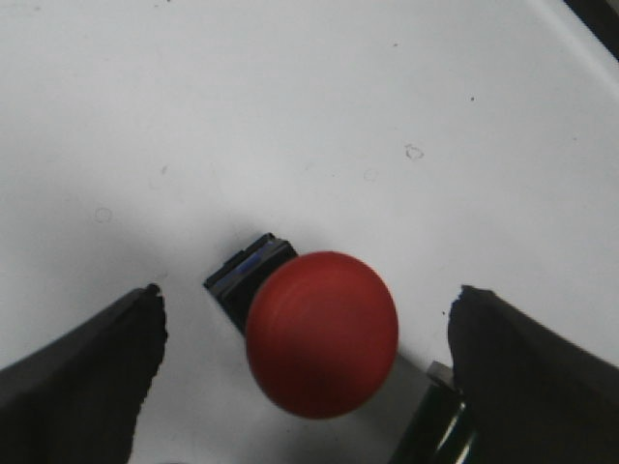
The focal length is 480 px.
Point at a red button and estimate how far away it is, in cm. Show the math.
Position in the image: (321, 331)
Edges: (321, 252), (321, 417)
Size in pixels = 417 − 252 = 165 px
True size ≈ 3.9 cm
Depth = focal length × true size / size in pixels = 480 × 3.9 / 165 = 11.3 cm
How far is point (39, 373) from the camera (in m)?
0.081
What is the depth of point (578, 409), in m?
0.060
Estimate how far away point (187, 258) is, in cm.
17.8
